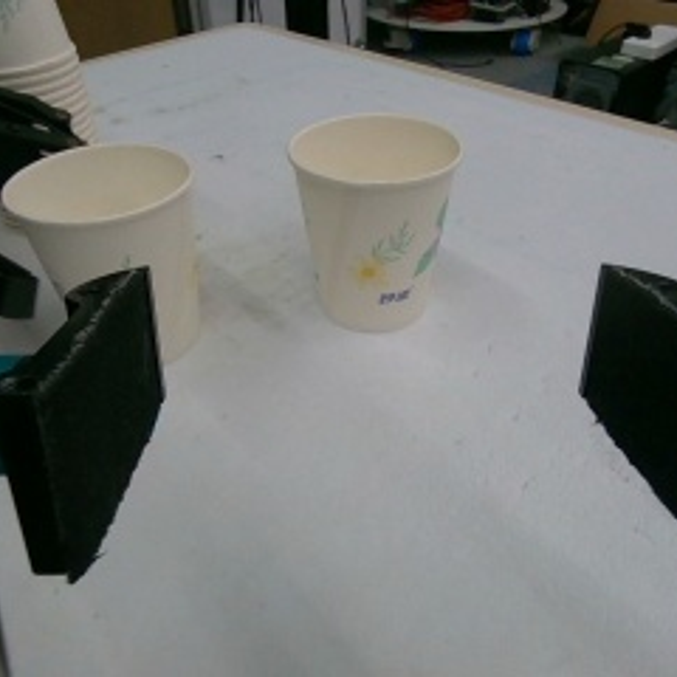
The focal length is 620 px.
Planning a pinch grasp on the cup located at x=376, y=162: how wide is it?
About 2.3 inches

